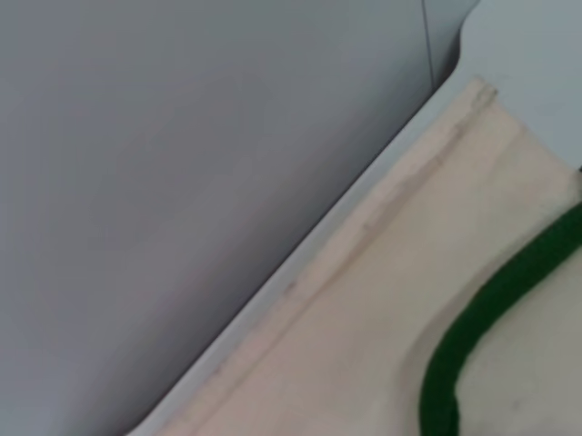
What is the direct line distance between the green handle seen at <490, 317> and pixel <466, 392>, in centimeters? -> ~3.3 cm
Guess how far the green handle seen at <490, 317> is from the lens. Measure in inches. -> ~9.3 in
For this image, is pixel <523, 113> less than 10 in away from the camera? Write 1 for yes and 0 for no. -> 0
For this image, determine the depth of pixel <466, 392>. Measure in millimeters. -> ~231 mm
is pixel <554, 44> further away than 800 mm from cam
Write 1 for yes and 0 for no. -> 0
